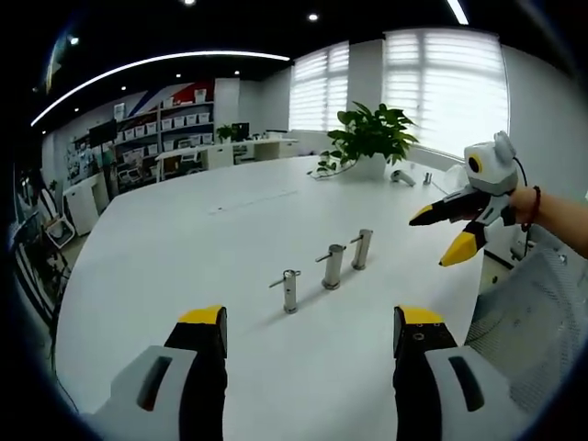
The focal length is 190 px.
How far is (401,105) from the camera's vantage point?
6.470ft

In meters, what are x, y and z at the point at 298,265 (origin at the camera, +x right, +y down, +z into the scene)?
(-0.015, 0.067, 0.308)

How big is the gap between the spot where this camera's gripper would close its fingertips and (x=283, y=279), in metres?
0.088

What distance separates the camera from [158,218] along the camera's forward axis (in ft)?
1.424

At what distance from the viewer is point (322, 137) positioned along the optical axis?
11.015 ft

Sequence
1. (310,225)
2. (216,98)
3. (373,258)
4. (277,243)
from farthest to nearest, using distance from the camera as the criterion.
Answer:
(216,98)
(310,225)
(277,243)
(373,258)

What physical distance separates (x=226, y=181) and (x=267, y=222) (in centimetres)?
43.4

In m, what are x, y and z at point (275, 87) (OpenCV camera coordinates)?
(-0.830, -3.539, 4.080)

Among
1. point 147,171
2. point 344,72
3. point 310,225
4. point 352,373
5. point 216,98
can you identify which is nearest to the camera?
point 352,373

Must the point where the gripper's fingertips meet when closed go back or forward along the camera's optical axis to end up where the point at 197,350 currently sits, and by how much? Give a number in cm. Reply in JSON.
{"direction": "back", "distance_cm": 5.8}

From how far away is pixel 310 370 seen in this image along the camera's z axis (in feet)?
0.513

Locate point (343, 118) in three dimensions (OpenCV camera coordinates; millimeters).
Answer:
(168, -497, 802)

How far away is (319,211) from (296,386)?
0.409 metres

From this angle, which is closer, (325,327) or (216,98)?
(325,327)

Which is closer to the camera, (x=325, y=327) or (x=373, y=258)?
(x=325, y=327)

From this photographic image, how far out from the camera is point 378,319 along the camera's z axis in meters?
0.215

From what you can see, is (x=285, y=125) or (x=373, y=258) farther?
(x=285, y=125)

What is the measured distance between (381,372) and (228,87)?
19.495 ft

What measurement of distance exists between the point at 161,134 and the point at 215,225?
16.466 ft

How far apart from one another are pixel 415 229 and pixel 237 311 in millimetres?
433

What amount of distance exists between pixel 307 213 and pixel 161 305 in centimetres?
37.9

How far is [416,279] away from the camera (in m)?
0.276

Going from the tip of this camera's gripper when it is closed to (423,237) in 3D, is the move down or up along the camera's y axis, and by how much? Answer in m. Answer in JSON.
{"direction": "up", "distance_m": 0.028}

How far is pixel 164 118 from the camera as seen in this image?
331.1cm

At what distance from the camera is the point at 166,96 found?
3243 millimetres

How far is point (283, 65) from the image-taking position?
357.5cm

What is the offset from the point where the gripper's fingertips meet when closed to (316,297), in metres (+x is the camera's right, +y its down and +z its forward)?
(0.009, 0.041, 0.136)
